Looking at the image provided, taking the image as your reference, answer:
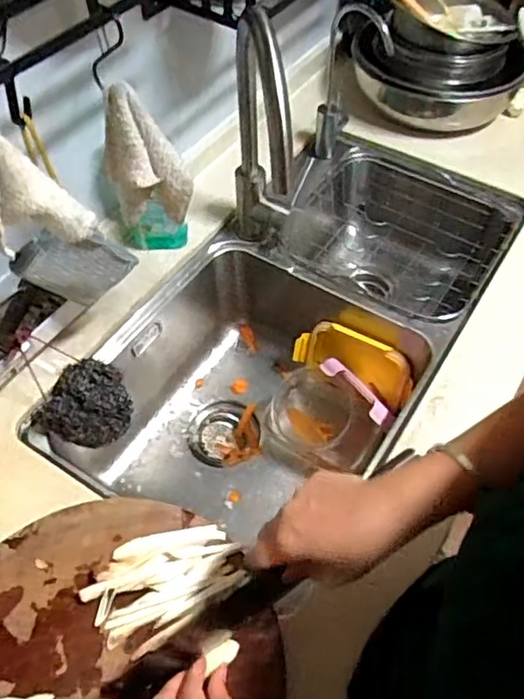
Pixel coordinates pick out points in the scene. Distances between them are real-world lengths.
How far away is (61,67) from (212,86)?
272mm

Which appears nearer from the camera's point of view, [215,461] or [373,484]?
[373,484]

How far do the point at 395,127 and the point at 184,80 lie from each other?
37.0 centimetres

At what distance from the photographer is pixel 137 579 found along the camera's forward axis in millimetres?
550

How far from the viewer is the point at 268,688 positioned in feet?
1.666

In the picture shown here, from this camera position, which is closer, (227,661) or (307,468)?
(227,661)

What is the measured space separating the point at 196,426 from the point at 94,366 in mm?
252

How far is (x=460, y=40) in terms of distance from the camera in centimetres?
91.6

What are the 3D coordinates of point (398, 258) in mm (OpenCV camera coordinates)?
(237, -159, 1021)

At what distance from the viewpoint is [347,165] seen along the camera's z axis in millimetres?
983

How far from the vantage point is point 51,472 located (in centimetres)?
67.5

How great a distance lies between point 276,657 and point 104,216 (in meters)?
0.595

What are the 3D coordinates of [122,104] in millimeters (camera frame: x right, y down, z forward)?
(-129, -229, 559)

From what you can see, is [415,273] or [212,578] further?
[415,273]

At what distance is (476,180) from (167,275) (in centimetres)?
52.4

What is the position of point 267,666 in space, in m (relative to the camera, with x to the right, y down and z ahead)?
(0.005, 0.276, 0.517)

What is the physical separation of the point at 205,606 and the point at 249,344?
51.5 centimetres

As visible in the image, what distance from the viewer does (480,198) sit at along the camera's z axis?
93.9 centimetres

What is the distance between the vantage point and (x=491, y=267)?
0.838m

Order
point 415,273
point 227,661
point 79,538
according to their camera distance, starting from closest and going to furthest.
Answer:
point 227,661 < point 79,538 < point 415,273

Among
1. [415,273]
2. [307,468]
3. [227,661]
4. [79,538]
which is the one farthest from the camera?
[415,273]

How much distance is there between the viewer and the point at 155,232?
83.8 cm

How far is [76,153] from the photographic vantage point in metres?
0.752
